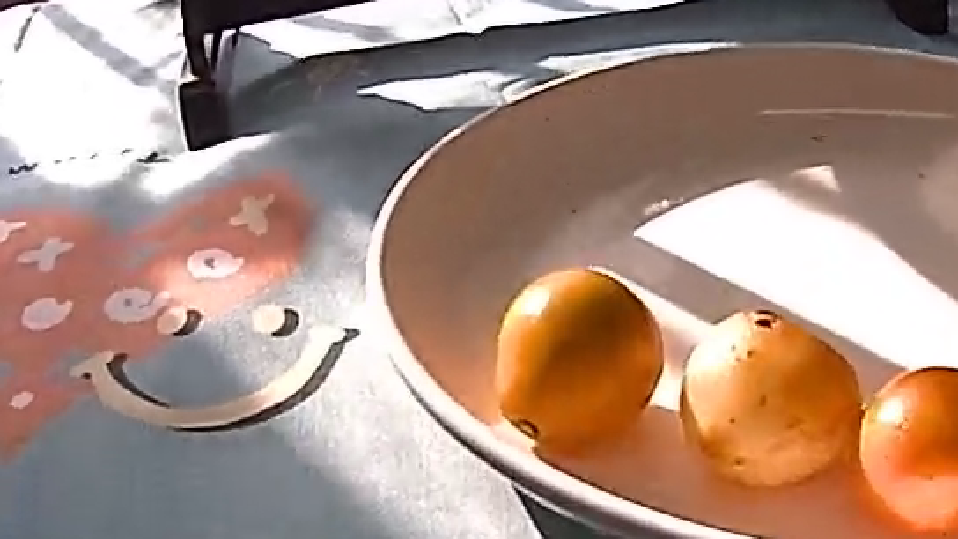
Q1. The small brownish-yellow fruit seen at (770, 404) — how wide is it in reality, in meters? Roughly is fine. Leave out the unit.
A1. 0.04

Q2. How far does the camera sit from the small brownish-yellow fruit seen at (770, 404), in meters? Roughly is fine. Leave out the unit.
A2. 0.22

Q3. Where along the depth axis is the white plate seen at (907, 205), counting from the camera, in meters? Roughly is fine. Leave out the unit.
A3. 0.33

